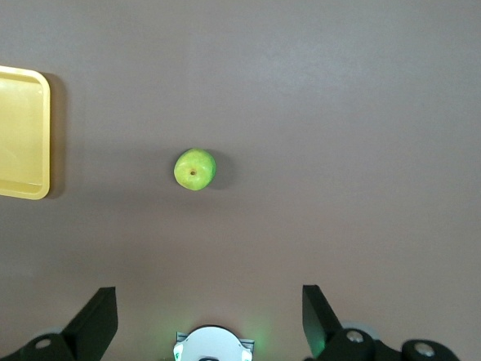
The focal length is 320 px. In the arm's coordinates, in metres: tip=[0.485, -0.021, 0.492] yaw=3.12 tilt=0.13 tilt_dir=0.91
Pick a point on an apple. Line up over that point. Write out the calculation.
Apple: pixel (194, 170)
Going straight down, the gripper lands at: (241, 152)
Offset right in the image: about -0.087 m
Offset up in the image: about -0.024 m
Image right, in the arm's axes = (cos(yaw), sin(yaw)) = (cos(3.12), sin(3.12)) = (-1.000, 0.022)
Image up, in the arm's axes = (-sin(yaw), cos(yaw)) = (-0.022, -1.000)
Move = offset right * image right + offset up * image up = -0.087 * (-1.000, 0.022) + (-0.024) * (-0.022, -1.000) = (0.088, 0.022) m
New position = tip + move = (0.485, -0.021) + (0.088, 0.022) = (0.573, 0.001) m
Length of the move = sqrt(0.088^2 + 0.022^2) = 0.091 m
Already lined up (within 0.02 m)? 0.091 >= 0.02, so no
